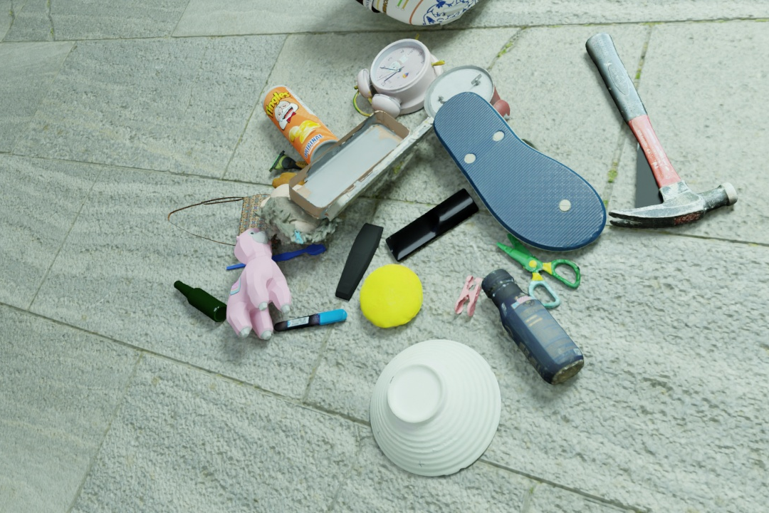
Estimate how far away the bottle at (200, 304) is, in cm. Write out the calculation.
Edge pixels: (174, 282), (226, 317)
True size across the line of sight ~ 10.3 cm
Apparent size = sqrt((226 - 174)**2 + (317 - 282)**2) = 63 px
Focal length ~ 650 px
Distance = focal length * true size / apparent size = 650 * 10.3 / 63 = 106.3 cm
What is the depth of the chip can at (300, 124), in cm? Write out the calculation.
Edge pixels: (268, 90), (322, 152)
True size across the line of sight ~ 13.8 cm
Apparent size = sqrt((322 - 268)**2 + (152 - 90)**2) = 82 px
Distance = focal length * true size / apparent size = 650 * 13.8 / 82 = 109.4 cm
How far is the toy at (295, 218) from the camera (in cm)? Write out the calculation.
Edge pixels: (263, 200), (325, 241)
True size across the line of sight ~ 11.6 cm
Apparent size = sqrt((325 - 263)**2 + (241 - 200)**2) = 74 px
Distance = focal length * true size / apparent size = 650 * 11.6 / 74 = 101.9 cm
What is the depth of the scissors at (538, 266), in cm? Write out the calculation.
Edge pixels: (507, 234), (578, 287)
True size across the line of sight ~ 11.6 cm
Apparent size = sqrt((578 - 507)**2 + (287 - 234)**2) = 89 px
Distance = focal length * true size / apparent size = 650 * 11.6 / 89 = 84.7 cm
